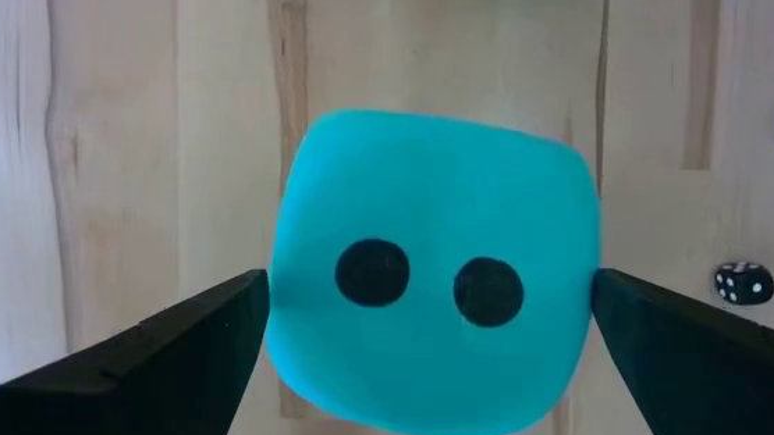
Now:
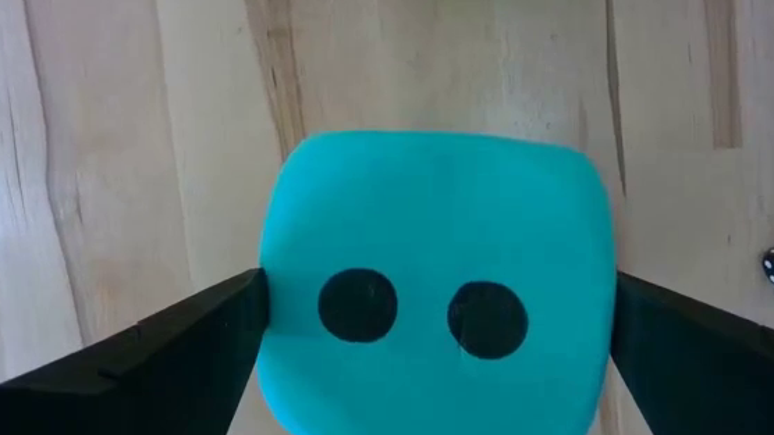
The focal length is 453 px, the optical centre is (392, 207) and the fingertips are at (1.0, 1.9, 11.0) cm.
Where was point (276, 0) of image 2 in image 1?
out of view
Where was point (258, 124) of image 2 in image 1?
[262, 89]
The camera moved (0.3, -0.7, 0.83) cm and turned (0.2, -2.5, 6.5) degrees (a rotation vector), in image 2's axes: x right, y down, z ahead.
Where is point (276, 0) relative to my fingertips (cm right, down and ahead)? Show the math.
Match in image 1: out of view, so can't triangulate
Depth by eye ≈ 16.5 cm
Right of the camera = (x − centre x) × depth ÷ focal length = (276 − 392) × 16.5 ÷ 453 = -4.2 cm
Down from the camera = (y − centre y) × depth ÷ focal length = (0 − 207) × 16.5 ÷ 453 = -7.5 cm
Offset = (right, down, depth) − fingertips = (-4.2, -7.5, 16.5) − (1.0, 1.9, 11.0) = (-5.2, -9.4, 5.5) cm
Between the fingers? no
